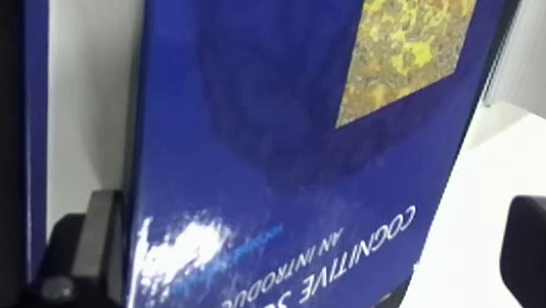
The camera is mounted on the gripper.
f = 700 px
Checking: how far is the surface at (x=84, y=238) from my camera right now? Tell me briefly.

The surface at (x=84, y=238) sits about 5.1 inches away.

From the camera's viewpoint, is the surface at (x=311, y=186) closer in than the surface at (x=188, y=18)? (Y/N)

N

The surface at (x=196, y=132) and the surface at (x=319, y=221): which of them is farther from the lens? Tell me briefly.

It would be the surface at (x=319, y=221).

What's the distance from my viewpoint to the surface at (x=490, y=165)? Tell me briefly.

Roughly 18.8 inches from the viewpoint.

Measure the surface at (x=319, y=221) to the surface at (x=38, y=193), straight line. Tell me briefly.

Around 3.4 inches.

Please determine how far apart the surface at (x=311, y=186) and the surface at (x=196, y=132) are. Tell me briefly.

Approximately 2.4 inches.

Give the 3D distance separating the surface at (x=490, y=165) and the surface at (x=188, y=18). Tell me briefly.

approx 14.7 inches

